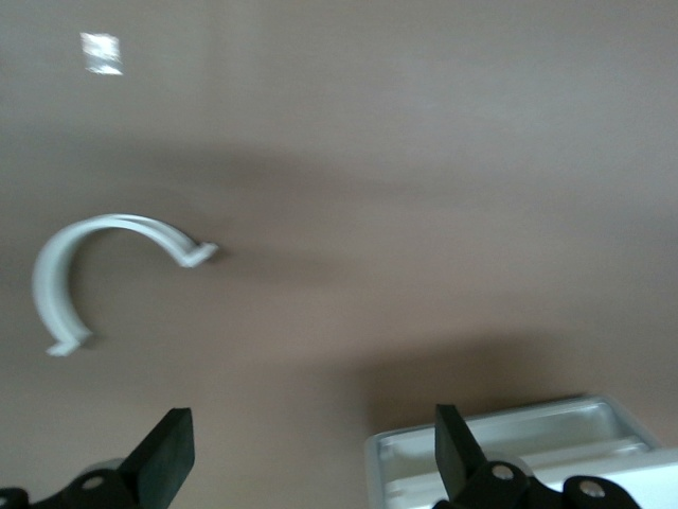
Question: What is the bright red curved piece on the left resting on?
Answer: The curved piece is white, not red, and it rests on a plain brownish-grey surface.

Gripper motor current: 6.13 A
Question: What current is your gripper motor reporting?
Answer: 6.13 A

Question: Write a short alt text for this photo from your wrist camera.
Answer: A blurry view past black gripper fingers of a curved white piece, a small shiny square and a pale tray on a plain brownish surface.

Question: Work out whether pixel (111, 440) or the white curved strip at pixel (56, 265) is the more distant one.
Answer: Pixel (111, 440).

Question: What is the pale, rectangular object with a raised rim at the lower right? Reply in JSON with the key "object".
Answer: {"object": "tray"}

